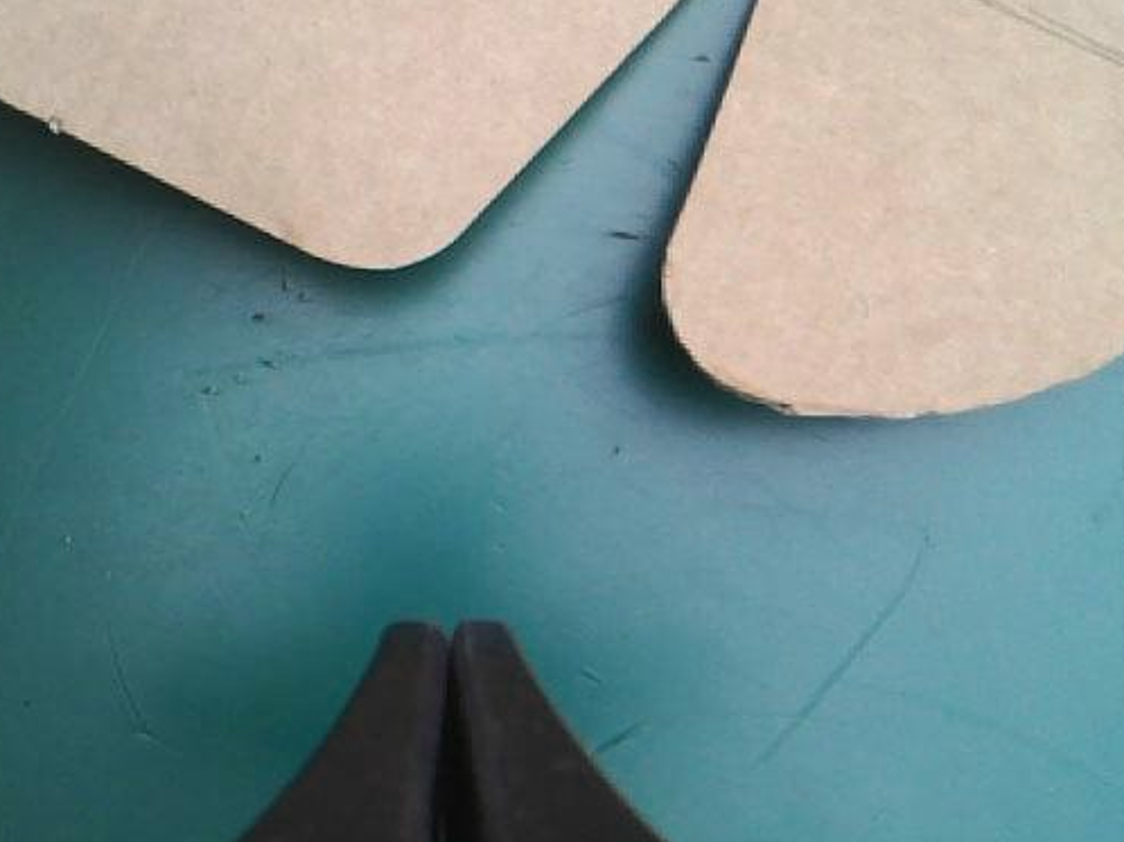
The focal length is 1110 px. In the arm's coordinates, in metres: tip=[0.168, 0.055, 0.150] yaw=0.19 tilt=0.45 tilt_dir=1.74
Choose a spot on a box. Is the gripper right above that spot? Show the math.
Box: pixel (281, 80)
Where the gripper would land: (435, 632)
Gap right in the picture ≈ -0.027 m
Gap up in the picture ≈ 0.089 m
Picture right, in the arm's axes = (cos(yaw), sin(yaw)) = (cos(0.19), sin(0.19)) = (0.982, 0.189)
Picture up, in the arm's axes = (-sin(yaw), cos(yaw)) = (-0.189, 0.982)
Move = gap right * picture right + gap up * picture up = -0.027 * (0.982, 0.189) + 0.089 * (-0.189, 0.982) = (-0.043, 0.082) m
Goal = tip + move = (0.168, 0.055) + (-0.043, 0.082) = (0.125, 0.137) m
Distance to move = sqrt((-0.043)^2 + 0.082^2) = 0.093 m
Lined up (within 0.02 m)? 0.093 >= 0.02, so no
